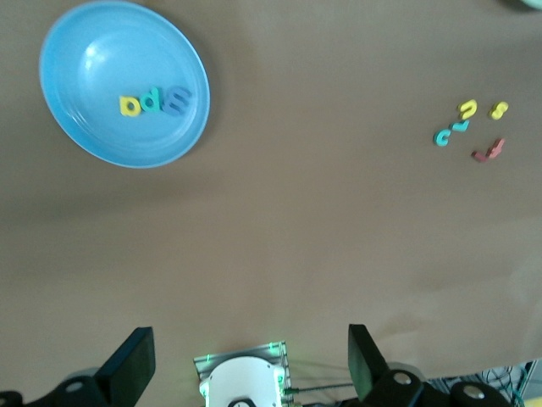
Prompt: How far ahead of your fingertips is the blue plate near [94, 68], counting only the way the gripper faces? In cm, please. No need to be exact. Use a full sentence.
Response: Ignoring sideways offset, the blue plate near [94, 68] is ahead of the fingertips along the tool axis by 26 centimeters.

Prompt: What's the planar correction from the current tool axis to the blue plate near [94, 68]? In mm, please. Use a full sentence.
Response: The gripper should go 215 millimeters to the left and 214 millimeters up.

